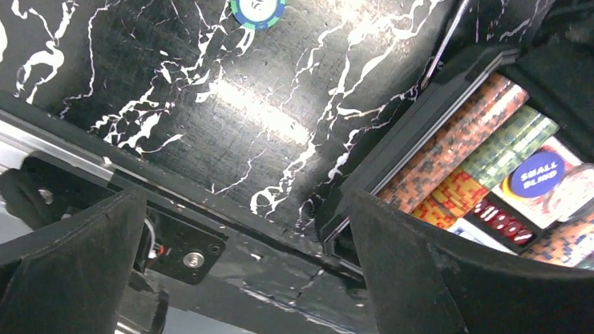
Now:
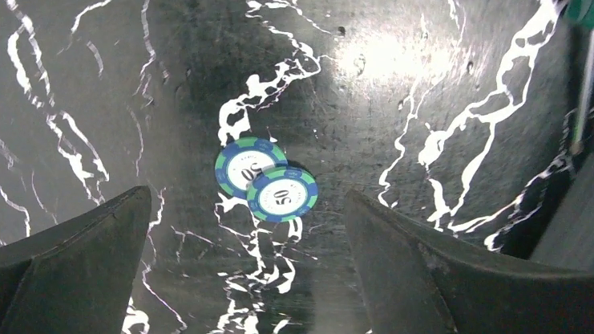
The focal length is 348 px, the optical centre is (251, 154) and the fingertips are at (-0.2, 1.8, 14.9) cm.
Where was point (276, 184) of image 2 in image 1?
out of view
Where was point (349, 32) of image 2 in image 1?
out of view
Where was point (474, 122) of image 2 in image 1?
[388, 30]
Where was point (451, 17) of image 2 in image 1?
out of view
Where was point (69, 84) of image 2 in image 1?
out of view
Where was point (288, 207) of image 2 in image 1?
[255, 14]
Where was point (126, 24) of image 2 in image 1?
out of view
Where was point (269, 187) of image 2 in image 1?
out of view
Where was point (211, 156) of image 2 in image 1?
out of view
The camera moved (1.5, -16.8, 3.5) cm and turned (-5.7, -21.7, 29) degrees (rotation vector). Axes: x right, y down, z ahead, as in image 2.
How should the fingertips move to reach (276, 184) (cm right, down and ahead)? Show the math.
In image 1: out of view, so can't triangulate
Depth by eye ≈ 18.7 cm
Right of the camera = (x − centre x) × depth / focal length = (276 − 251) × 18.7 / 348 = 1.3 cm
Down from the camera = (y − centre y) × depth / focal length = (184 − 154) × 18.7 / 348 = 1.6 cm
From the fingertips = (right, down, depth) − fingertips = (1.3, 1.6, 18.7) − (-0.2, 1.8, 14.9) = (1.5, -0.2, 3.8) cm
Would closing now pinch that exact spot? no
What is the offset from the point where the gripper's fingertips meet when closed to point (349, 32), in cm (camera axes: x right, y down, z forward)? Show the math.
In image 1: out of view, so can't triangulate
Depth by eye ≈ 15.2 cm
Right of the camera = (x − centre x) × depth / focal length = (349 − 251) × 15.2 / 348 = 4.3 cm
Down from the camera = (y − centre y) × depth / focal length = (32 − 154) × 15.2 / 348 = -5.3 cm
From the fingertips = (right, down, depth) − fingertips = (4.3, -5.3, 15.2) − (-0.2, 1.8, 14.9) = (4.5, -7.1, 0.3) cm
Would closing now pinch that exact spot? no
